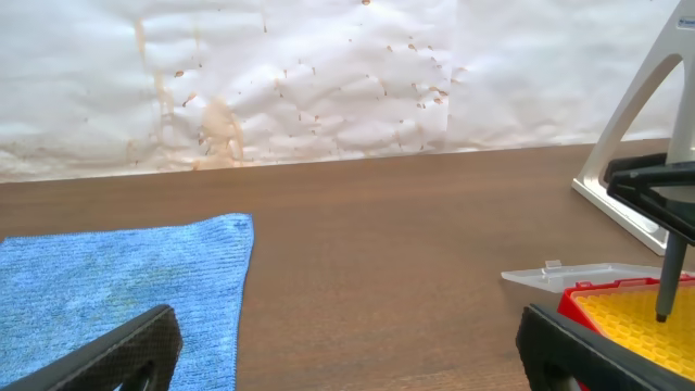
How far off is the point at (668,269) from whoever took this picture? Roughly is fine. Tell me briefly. It's roughly 232 mm from the lens.
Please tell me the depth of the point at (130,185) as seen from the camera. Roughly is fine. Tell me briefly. It's about 560 mm away.
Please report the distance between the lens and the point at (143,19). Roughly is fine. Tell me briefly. Estimated at 503 mm.
